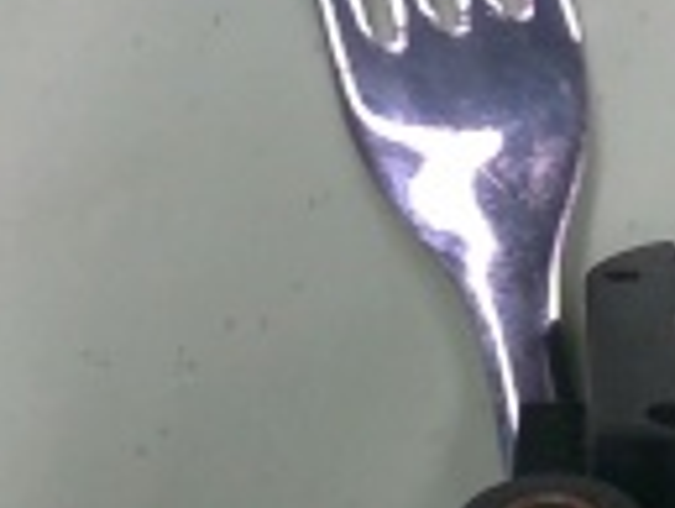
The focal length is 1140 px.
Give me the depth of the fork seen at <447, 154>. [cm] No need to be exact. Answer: Approximately 12 cm
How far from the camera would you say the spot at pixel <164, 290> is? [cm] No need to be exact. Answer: Approximately 12 cm
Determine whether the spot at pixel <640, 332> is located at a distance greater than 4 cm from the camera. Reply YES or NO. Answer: YES
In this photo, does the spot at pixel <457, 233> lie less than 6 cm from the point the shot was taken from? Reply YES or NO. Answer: NO
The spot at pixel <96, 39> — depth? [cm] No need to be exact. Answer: Approximately 13 cm
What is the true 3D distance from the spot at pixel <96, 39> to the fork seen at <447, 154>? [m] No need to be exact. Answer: Approximately 0.04 m
